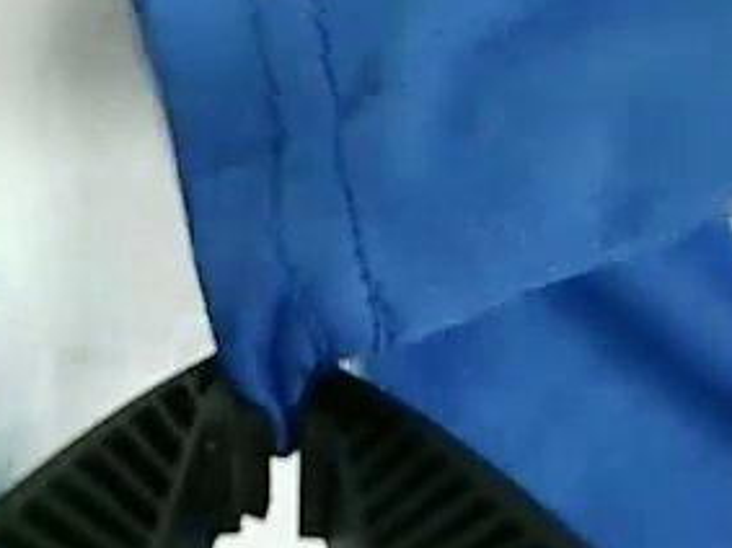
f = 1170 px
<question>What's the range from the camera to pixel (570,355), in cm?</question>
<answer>19 centimeters.</answer>
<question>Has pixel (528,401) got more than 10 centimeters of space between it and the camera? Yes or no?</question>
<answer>Yes.</answer>
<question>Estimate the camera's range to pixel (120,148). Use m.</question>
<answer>0.18 meters.</answer>
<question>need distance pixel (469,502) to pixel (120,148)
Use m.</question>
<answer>0.10 meters.</answer>
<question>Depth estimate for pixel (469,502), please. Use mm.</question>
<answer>104 millimeters.</answer>
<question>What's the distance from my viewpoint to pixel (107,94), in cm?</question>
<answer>18 centimeters.</answer>
